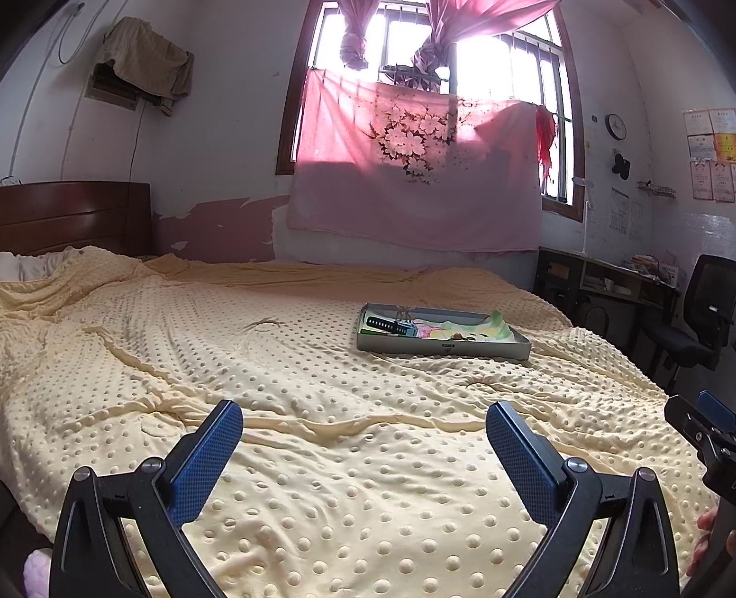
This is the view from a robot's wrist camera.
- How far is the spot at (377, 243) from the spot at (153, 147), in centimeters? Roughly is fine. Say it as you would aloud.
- One hundred fifty-seven centimetres.
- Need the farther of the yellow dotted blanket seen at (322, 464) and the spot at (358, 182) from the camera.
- The spot at (358, 182).
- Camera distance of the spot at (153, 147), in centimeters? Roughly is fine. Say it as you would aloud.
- One hundred twenty-nine centimetres.
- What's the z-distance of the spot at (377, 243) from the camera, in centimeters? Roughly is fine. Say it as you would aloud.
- One hundred forty-seven centimetres.
